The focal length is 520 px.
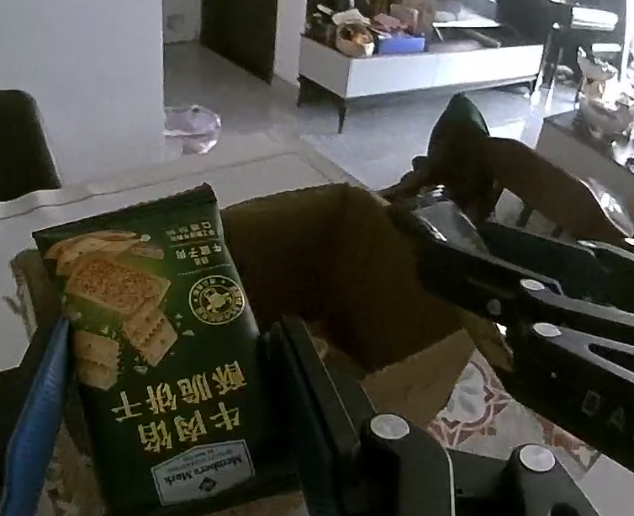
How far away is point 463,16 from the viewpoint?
302.8 centimetres

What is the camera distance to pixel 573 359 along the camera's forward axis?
4.21 inches

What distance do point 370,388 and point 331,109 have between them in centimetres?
252.4

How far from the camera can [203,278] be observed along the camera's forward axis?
0.123 metres

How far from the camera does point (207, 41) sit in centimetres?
335.5

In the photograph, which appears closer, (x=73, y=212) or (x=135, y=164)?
(x=73, y=212)

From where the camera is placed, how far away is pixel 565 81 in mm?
3777

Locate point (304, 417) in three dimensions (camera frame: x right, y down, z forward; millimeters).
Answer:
(-1, 29, 92)

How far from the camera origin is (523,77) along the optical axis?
10.965ft

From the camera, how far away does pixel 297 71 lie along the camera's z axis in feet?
8.759

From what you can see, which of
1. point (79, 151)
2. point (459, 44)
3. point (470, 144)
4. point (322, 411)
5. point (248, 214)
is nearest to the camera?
point (322, 411)

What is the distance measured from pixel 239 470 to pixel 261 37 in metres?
3.050

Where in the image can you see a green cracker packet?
[157,359]

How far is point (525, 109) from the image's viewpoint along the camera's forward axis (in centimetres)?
326.6

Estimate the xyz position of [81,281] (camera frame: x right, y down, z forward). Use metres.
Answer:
(-0.055, 0.006, 0.113)

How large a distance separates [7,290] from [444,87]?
2.796m

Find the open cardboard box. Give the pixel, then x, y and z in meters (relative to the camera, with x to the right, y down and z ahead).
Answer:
(355, 283), at (0.029, 0.019, 0.389)

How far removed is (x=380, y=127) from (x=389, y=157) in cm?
31.0

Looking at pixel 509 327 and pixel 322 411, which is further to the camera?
pixel 509 327
